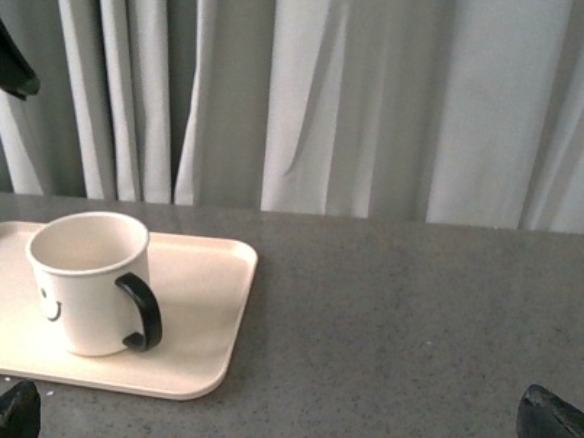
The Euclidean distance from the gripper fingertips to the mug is 415 millimeters.
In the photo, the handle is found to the left of the gripper.
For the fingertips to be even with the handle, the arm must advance 286 millimeters.
